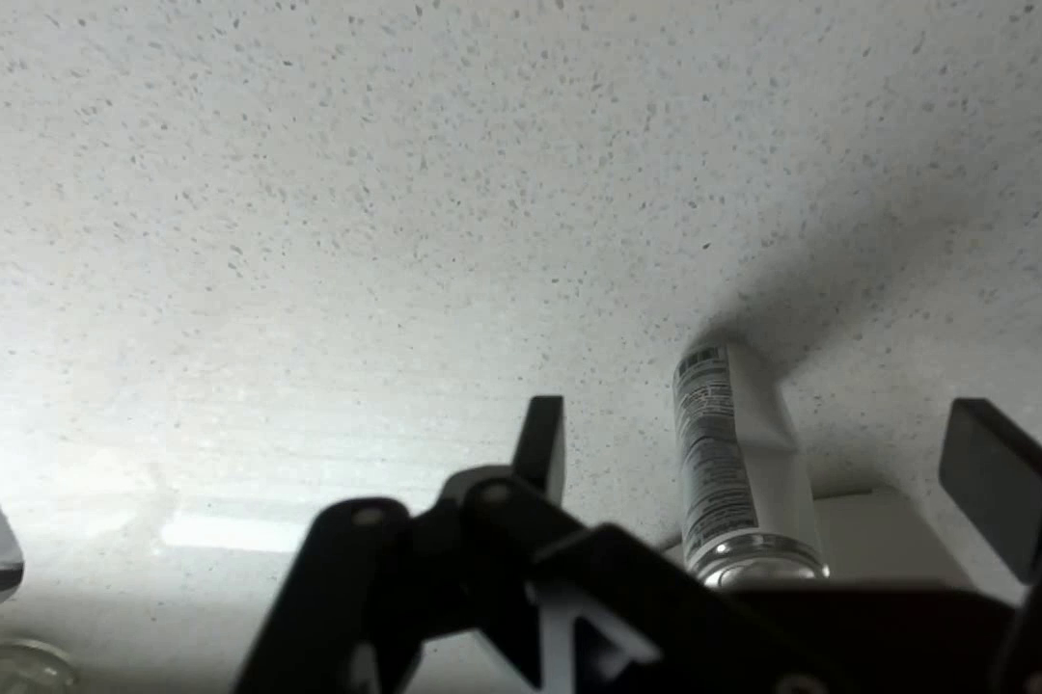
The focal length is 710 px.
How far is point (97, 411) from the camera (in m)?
0.429
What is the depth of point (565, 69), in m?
0.319
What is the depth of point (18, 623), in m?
0.545
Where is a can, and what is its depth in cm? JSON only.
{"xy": [749, 512], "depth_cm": 28.2}
